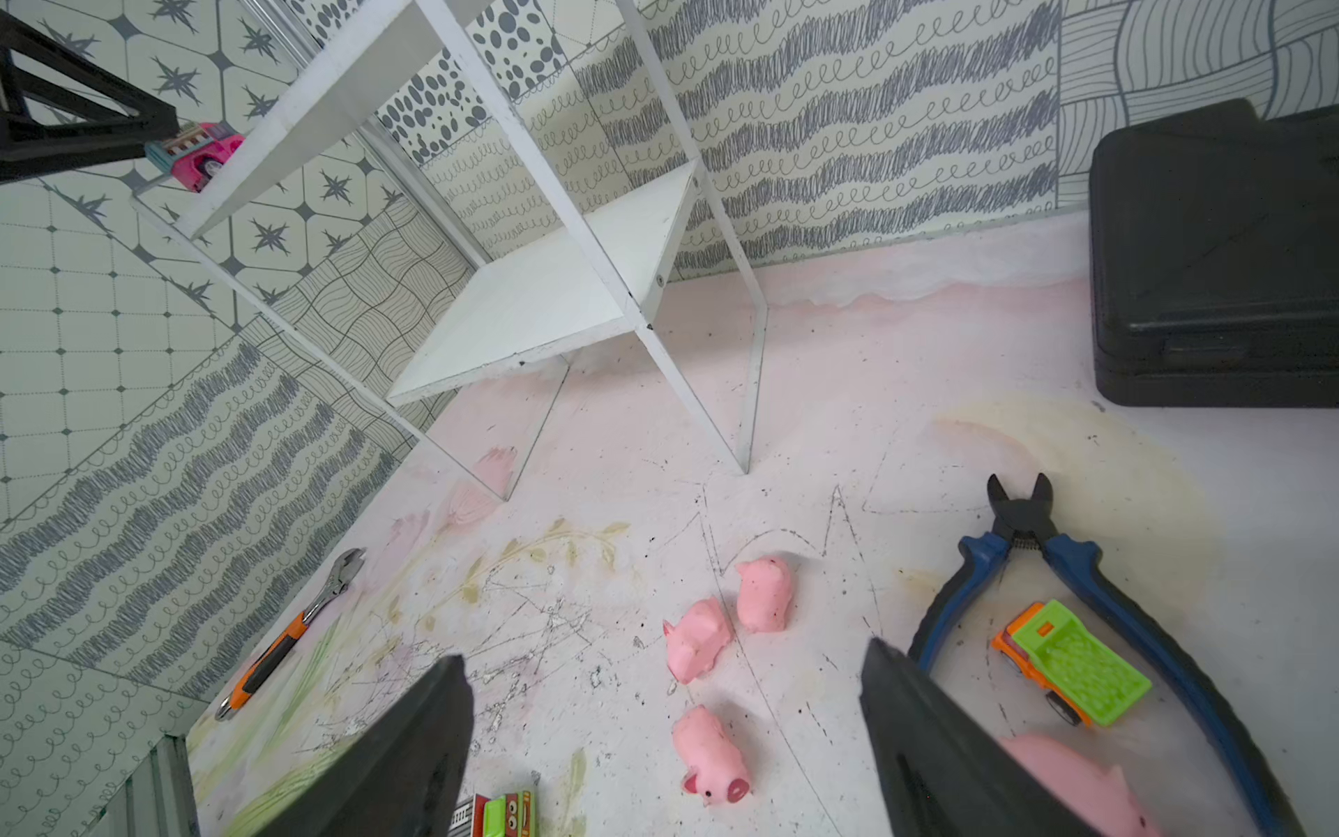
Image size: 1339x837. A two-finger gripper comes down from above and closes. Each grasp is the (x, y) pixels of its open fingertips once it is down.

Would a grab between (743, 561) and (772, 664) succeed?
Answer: Yes

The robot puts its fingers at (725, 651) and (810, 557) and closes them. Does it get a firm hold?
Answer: No

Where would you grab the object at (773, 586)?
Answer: [[755, 672], [779, 543]]

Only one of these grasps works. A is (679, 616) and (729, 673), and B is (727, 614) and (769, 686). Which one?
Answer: A

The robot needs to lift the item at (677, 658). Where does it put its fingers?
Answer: [[681, 601], [735, 693]]

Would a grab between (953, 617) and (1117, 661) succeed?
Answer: No

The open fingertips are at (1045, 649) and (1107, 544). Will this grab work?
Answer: No

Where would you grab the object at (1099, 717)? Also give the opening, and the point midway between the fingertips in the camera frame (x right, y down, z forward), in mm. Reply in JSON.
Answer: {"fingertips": [[1020, 707], [1106, 633]], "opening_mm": 50, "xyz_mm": [178, 108, 208]}

